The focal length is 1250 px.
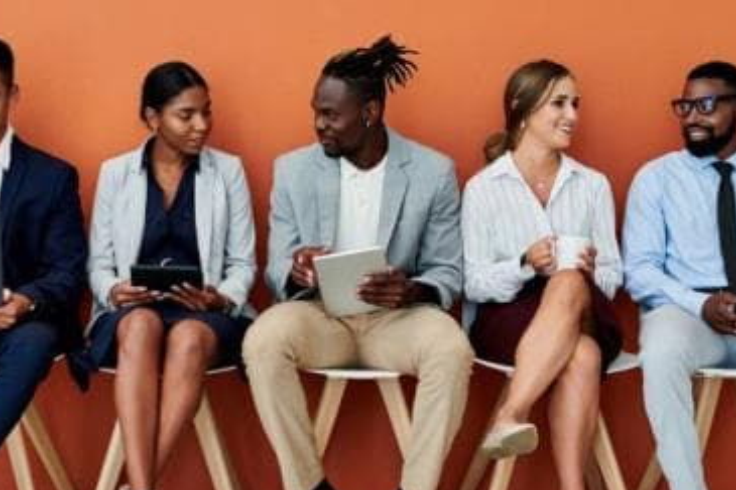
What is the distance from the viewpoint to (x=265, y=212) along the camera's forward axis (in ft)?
13.9

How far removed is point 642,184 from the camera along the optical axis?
4050mm

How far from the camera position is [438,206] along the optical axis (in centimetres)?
393

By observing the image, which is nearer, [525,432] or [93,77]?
[525,432]

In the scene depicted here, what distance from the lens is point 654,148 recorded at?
4.31m

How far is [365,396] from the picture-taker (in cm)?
418

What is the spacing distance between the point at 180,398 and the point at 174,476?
2.18ft

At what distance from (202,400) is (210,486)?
0.57 m

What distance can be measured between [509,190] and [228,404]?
116cm

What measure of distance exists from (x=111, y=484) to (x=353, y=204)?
1143 mm

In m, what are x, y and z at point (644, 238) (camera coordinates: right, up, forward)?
(0.87, 0.02, 4.02)

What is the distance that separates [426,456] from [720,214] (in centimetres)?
123

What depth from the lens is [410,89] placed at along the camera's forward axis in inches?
166

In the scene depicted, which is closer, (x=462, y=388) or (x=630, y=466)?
(x=462, y=388)

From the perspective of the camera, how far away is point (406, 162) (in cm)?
393

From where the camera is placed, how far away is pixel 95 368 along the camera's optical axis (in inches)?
144

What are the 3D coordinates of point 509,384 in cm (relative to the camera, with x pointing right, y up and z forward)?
(43, -42, 382)

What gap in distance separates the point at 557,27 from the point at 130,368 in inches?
72.5

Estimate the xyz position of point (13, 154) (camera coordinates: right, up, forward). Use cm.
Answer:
(-111, 28, 387)

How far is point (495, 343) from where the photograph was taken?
3.82m
